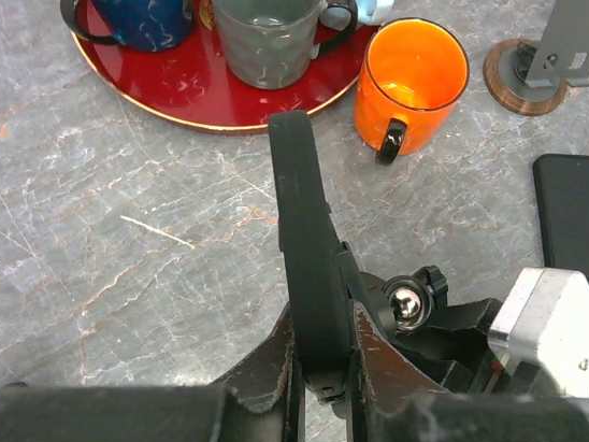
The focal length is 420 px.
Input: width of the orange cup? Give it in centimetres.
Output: About 8cm
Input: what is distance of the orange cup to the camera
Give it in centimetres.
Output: About 39cm
